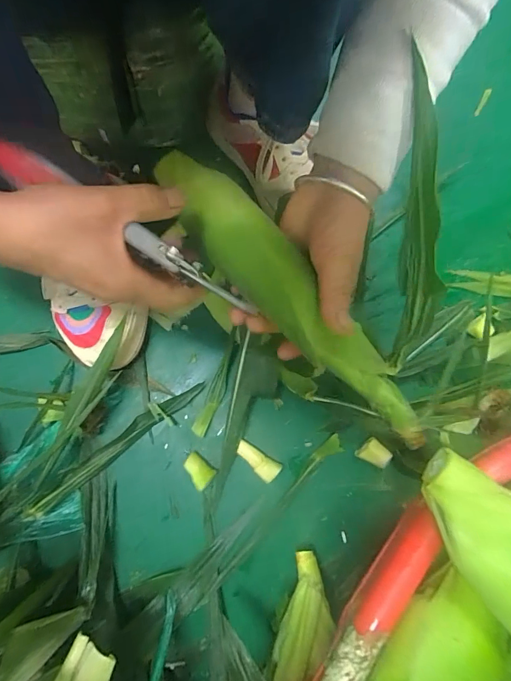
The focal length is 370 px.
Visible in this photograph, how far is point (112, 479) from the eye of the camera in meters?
0.422

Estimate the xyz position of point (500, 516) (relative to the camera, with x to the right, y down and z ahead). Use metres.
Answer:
(0.130, 0.093, 0.194)

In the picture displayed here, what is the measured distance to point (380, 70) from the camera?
0.784 feet

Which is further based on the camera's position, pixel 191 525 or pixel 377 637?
pixel 191 525

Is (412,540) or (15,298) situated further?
(15,298)

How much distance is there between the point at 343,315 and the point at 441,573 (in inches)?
6.92

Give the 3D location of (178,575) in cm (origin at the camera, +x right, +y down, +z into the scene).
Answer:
(-8.4, 25.6, 39.5)

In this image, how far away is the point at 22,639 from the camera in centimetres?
31.4

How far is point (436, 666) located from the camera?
0.646ft

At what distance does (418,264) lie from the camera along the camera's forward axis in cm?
27.0

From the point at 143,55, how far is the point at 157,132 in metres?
0.105

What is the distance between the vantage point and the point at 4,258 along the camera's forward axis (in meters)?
0.213

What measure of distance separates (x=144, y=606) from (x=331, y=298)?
0.380m

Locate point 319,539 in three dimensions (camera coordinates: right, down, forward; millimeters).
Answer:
(72, 225, 411)

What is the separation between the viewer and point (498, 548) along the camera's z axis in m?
0.186

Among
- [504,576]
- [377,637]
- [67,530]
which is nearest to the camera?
[504,576]

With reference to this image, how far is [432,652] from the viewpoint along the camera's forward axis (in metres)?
0.200

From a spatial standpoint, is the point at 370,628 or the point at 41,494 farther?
the point at 41,494

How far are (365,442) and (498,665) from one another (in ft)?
0.750

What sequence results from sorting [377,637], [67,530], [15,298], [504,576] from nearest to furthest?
[504,576], [377,637], [67,530], [15,298]

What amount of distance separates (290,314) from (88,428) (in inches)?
11.16

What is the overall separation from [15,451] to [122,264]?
33.2cm

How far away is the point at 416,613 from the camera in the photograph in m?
0.219
